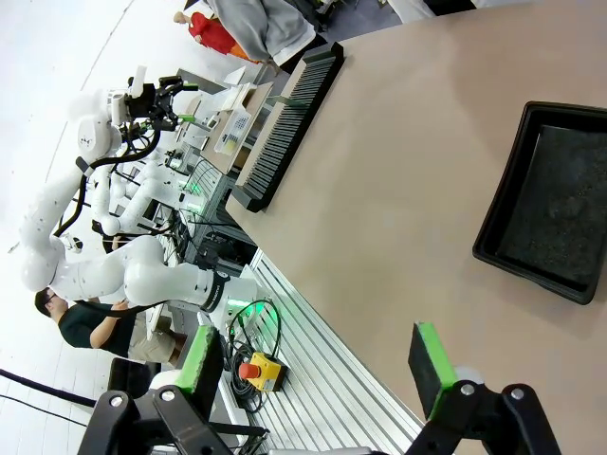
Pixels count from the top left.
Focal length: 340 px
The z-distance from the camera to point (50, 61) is 343.3 cm.
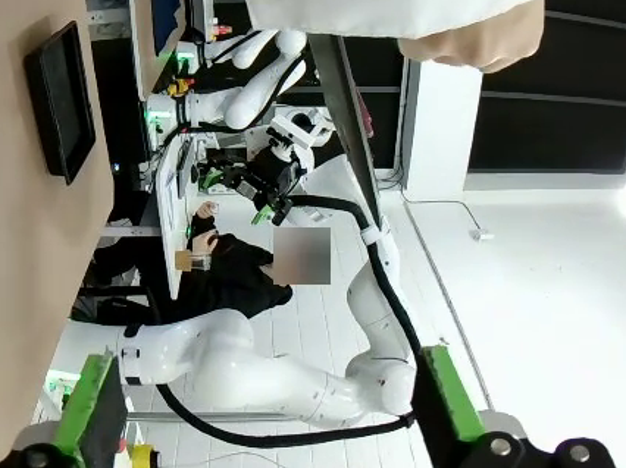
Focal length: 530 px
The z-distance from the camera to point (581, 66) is 480.0 cm.
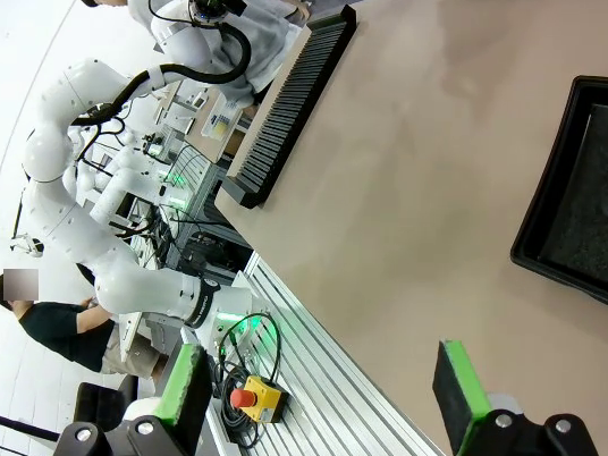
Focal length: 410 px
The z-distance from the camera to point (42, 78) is 398.8 cm.
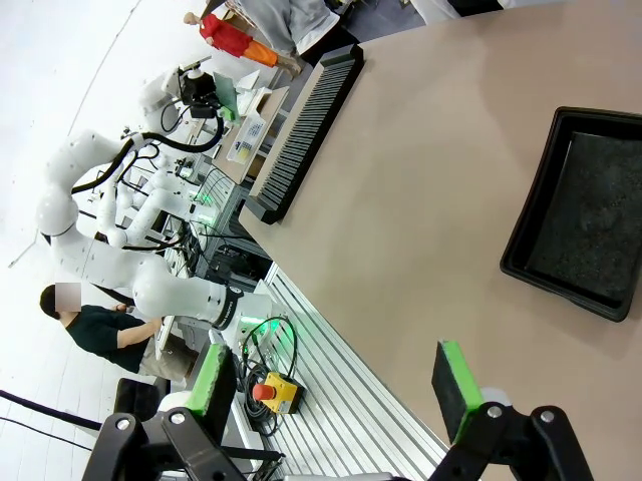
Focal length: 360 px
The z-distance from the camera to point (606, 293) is 23.3 cm.
